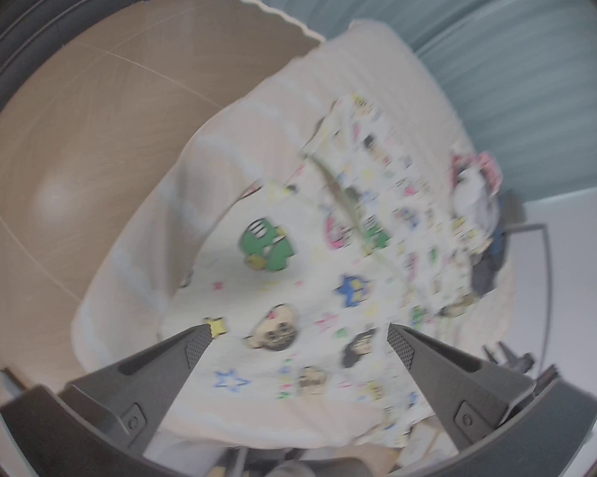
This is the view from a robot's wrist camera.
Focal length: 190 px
### Compare the depth of the point at (402, 128) and the point at (219, 200). Which is farther?
point at (402, 128)

### Distance of the point at (219, 200) relative to the point at (175, 102) in centimetres?
70.3

### How far away does the point at (175, 102) sit from the point where this was shot in centimetres?
51.9

### Tell me the distance from the camera to the point at (399, 102). Answer in centimetres.
36.4

